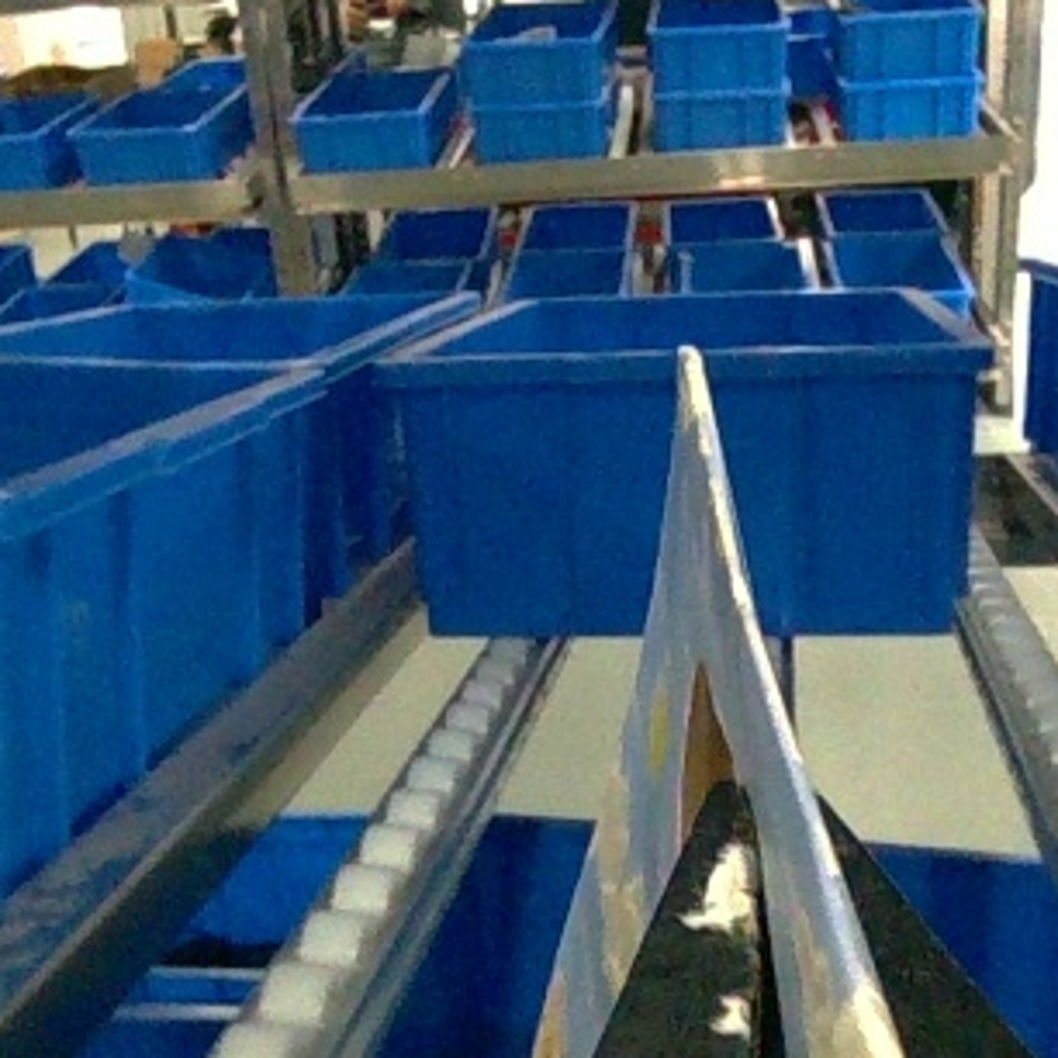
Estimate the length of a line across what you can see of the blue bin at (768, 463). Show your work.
Physical size ≈ 31.5 cm
Edge pixels: (414, 467), (970, 461)
Apparent size = √((970 - 414)² + (467 - 461)²) = 556 px
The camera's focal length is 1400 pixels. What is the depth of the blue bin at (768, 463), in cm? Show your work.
Depth = focal length · physical size / apparent size = 1400 · 31.5 / 556 = 79.3 cm
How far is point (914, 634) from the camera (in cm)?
81.5
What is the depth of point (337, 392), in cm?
79.7
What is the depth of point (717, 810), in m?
0.09
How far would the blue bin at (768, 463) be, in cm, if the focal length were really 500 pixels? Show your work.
Depth = focal length · physical size / apparent size = 500 · 31.5 / 556 = 28.3 cm
